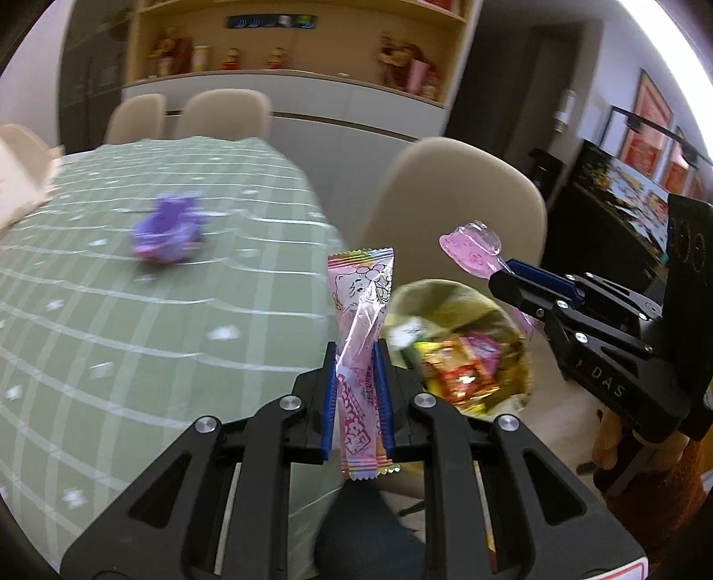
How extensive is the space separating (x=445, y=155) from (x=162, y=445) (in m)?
0.624

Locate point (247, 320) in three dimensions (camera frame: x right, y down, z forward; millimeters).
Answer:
(-81, 27, 196)

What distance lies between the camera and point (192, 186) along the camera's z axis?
13.35 inches

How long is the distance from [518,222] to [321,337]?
0.520 m

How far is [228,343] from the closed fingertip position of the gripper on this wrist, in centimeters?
9.9

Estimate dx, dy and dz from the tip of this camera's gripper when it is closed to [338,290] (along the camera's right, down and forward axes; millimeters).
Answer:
(-7, -32, 2)

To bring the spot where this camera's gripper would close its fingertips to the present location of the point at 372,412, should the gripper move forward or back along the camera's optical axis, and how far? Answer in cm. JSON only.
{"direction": "back", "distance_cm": 1.9}

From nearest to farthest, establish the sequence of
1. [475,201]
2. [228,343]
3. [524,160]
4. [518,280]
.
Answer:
[518,280] < [228,343] < [475,201] < [524,160]

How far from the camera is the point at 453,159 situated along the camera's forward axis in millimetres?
511

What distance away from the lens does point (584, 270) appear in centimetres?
123.8

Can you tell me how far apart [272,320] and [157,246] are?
0.122 metres

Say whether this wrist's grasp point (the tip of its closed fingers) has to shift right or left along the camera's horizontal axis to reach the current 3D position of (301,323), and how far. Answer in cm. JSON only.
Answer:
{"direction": "left", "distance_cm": 4.1}

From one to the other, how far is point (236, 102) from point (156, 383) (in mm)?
979

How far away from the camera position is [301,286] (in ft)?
0.783

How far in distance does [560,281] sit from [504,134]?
2950 mm

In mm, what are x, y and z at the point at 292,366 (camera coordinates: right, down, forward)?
(-42, 56, 179)

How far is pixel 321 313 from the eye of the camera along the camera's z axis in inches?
8.78

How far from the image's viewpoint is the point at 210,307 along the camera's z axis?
0.637 ft

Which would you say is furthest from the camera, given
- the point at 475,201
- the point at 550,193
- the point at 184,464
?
the point at 550,193

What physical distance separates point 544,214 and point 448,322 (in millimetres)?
375

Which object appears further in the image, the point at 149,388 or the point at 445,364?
the point at 445,364

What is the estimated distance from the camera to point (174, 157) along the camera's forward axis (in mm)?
420

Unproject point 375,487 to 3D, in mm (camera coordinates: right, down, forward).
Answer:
(32, 308, 330)

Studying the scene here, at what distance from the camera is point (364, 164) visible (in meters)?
1.157

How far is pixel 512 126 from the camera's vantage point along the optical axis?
6.990 feet

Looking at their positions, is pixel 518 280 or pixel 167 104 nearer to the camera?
pixel 518 280

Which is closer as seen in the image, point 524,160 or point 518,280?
point 518,280
